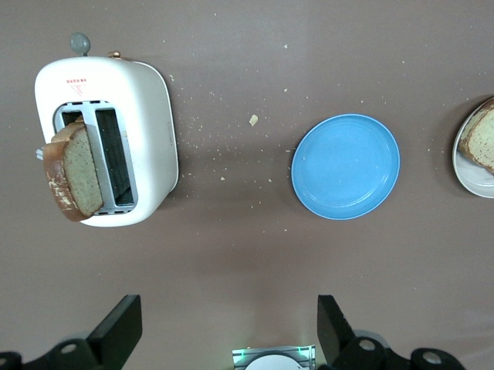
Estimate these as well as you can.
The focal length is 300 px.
To slide the toaster away from the centre of the photo, which side of it should I push, right or left?
Right

Taking the gripper as zero, is the toaster's sideways error toward the camera's left or right?
Left

